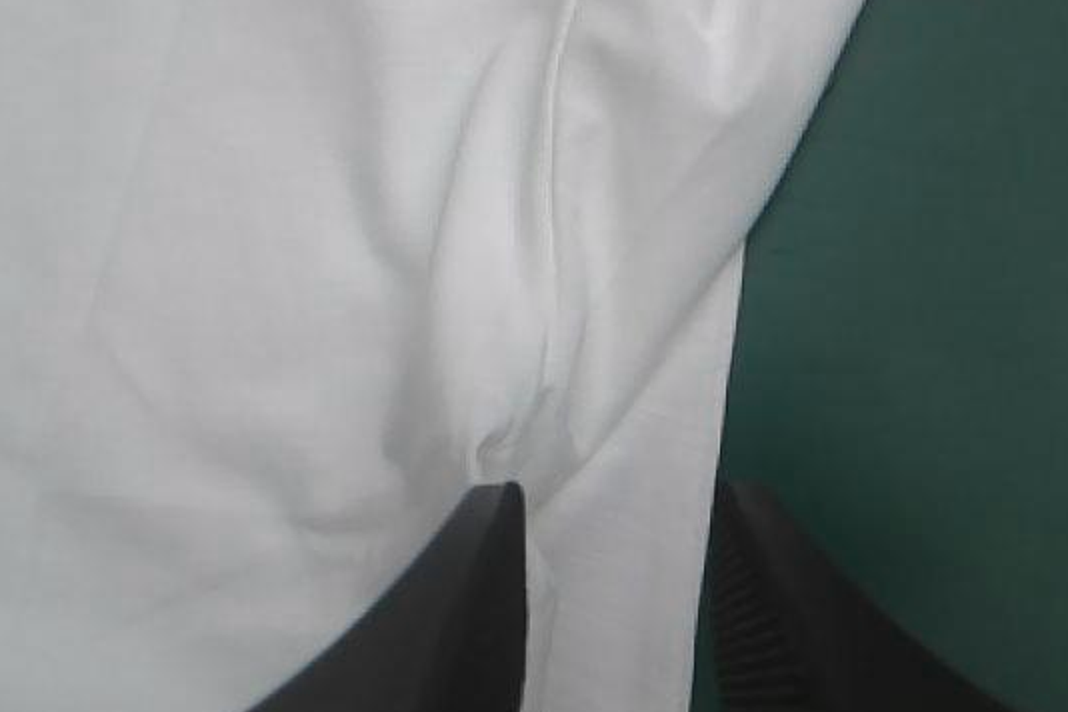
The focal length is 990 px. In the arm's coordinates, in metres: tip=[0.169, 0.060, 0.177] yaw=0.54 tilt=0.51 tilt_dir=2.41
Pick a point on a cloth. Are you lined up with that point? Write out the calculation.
Cloth: pixel (373, 167)
Where the gripper would land: (672, 497)
Offset right in the image ≈ -0.071 m
Offset up in the image ≈ 0.074 m
Image right, in the arm's axes = (cos(yaw), sin(yaw)) = (cos(0.54), sin(0.54)) = (0.858, 0.514)
Image up, in the arm's axes = (-sin(yaw), cos(yaw)) = (-0.514, 0.858)
Move = offset right · image right + offset up · image up = -0.071 · (0.858, 0.514) + 0.074 · (-0.514, 0.858) = (-0.099, 0.027) m
Goal = tip + move = (0.169, 0.060) + (-0.099, 0.027) = (0.070, 0.087) m
Length of the move = √((-0.099)² + 0.027²) = 0.103 m
Lined up (within 0.02 m)? 0.103 ≥ 0.02, so no
